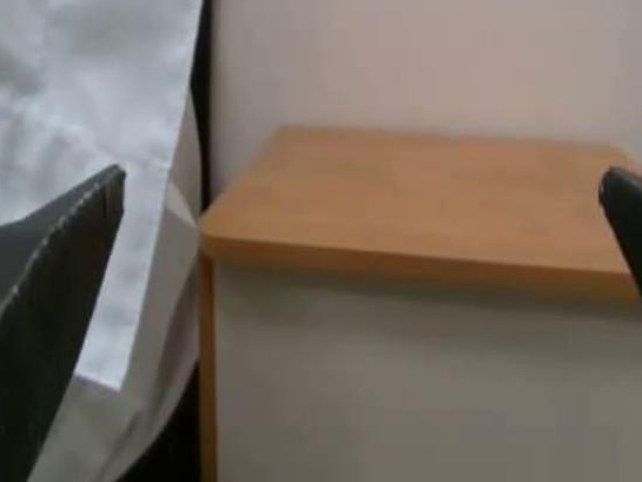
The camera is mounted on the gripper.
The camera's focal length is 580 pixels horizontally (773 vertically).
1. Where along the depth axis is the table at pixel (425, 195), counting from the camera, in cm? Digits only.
47.7
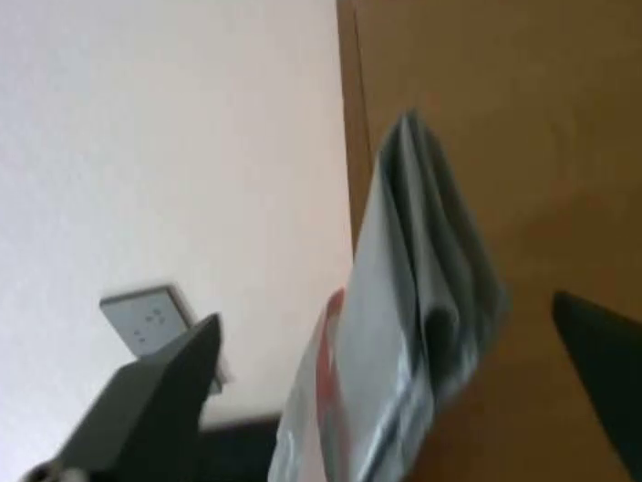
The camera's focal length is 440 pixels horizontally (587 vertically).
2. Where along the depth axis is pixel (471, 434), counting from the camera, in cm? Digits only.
14.7
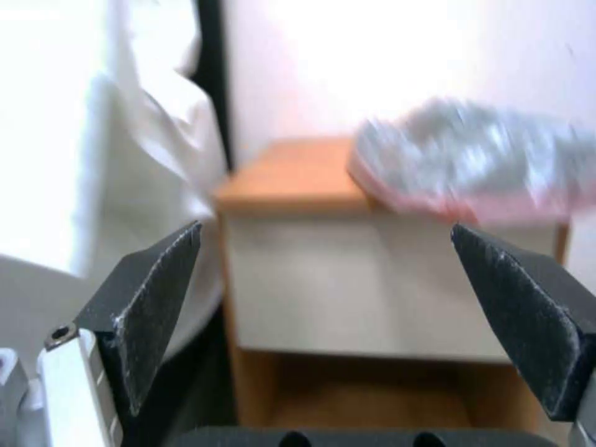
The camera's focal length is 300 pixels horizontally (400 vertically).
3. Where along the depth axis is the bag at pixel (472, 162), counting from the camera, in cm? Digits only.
23.6
